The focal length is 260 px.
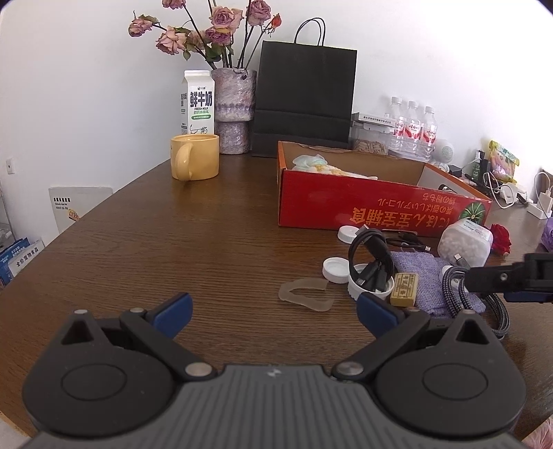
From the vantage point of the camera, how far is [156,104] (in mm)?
710

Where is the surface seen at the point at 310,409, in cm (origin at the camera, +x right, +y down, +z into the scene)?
(0.7, 3.8, 4.4)

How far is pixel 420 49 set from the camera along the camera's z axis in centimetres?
58.6

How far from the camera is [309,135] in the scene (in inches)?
25.48

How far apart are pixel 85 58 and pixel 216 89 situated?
630 mm

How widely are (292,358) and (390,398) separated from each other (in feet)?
0.39

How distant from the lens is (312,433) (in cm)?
3.8

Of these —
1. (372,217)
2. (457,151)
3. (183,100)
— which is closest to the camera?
(372,217)

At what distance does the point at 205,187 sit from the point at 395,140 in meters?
0.59

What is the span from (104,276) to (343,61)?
26.93 inches

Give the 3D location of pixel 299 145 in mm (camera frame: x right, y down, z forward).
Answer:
(46, -166, 480)

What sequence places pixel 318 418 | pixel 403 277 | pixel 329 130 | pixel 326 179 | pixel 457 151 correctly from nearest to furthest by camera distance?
1. pixel 318 418
2. pixel 403 277
3. pixel 326 179
4. pixel 329 130
5. pixel 457 151

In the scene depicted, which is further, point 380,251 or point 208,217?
point 208,217

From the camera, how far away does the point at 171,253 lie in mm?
247

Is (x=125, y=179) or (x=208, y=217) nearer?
(x=208, y=217)

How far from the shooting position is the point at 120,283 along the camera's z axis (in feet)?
0.65

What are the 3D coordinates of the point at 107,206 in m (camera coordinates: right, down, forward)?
(-0.258, -0.037, 0.335)

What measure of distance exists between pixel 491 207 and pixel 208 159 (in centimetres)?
72.5

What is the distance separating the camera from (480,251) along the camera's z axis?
0.727 feet

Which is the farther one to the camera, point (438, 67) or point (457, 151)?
point (457, 151)

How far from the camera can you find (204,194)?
15.57 inches

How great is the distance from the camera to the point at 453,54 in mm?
572

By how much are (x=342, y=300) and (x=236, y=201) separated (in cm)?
23.0
